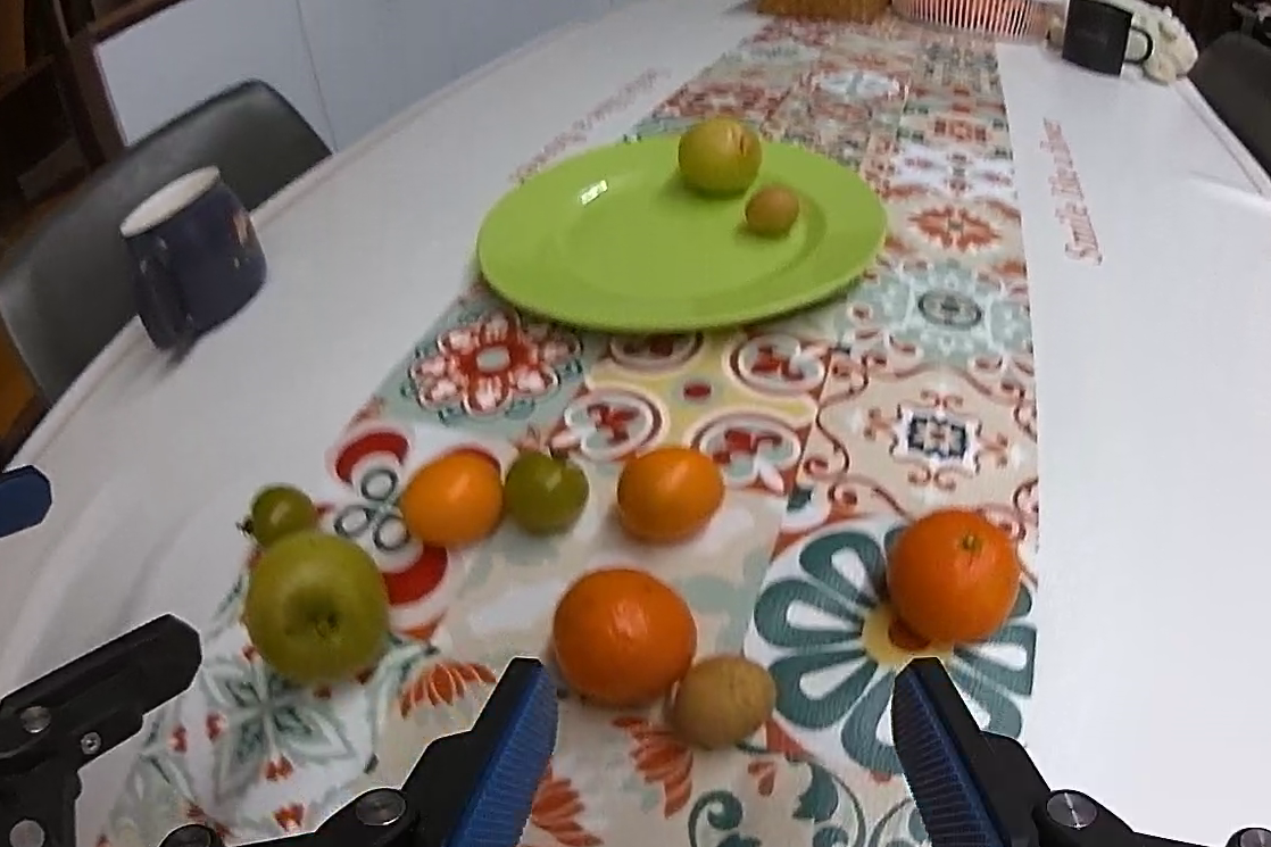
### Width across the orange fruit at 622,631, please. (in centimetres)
3.9 cm

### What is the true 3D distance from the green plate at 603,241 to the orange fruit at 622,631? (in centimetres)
25.2 cm

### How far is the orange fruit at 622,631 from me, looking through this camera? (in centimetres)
17.7 cm

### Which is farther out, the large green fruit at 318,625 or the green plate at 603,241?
the green plate

